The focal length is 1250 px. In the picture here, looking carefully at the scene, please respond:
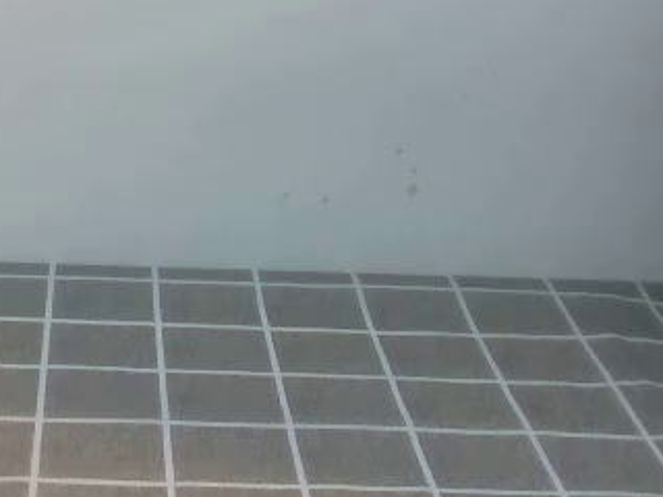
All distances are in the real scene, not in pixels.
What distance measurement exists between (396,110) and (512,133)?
5.7cm

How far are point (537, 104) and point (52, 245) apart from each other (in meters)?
0.228

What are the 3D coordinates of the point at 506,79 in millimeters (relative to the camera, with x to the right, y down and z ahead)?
(77, -75, 567)

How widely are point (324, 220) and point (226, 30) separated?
0.104 metres

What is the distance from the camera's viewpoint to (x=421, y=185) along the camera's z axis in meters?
0.583

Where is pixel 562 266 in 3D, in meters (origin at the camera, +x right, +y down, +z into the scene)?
(0.111, 0.009, 0.618)

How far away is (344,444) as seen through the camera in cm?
46.5

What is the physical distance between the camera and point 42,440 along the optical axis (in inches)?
17.33

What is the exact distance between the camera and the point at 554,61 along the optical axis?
567 millimetres

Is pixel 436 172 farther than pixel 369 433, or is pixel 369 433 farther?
pixel 436 172

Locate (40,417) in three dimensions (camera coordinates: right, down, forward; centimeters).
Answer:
(-10.7, 6.2, 45.3)

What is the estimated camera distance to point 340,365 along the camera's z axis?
51.6cm

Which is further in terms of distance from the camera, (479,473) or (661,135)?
(661,135)

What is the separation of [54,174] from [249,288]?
0.102 meters

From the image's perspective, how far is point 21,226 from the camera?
0.551 meters

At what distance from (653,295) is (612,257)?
0.026m

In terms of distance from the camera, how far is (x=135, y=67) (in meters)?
0.528

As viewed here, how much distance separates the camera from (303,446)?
1.510 ft

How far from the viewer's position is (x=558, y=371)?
1.764 ft

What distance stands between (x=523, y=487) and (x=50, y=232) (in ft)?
0.779
